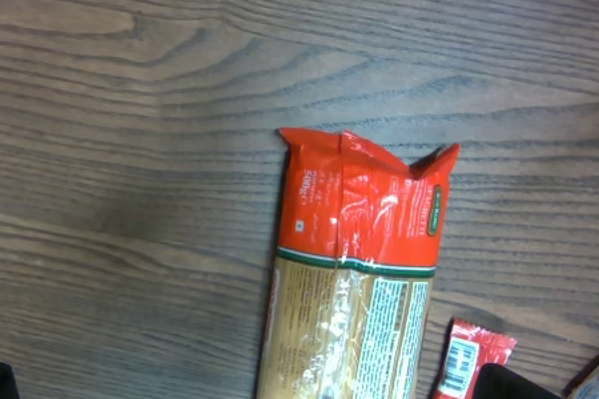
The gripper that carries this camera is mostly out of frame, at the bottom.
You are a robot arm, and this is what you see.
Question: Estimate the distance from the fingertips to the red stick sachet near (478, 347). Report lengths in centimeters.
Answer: The red stick sachet near (478, 347) sits 20.3 cm from the gripper's fingertips.

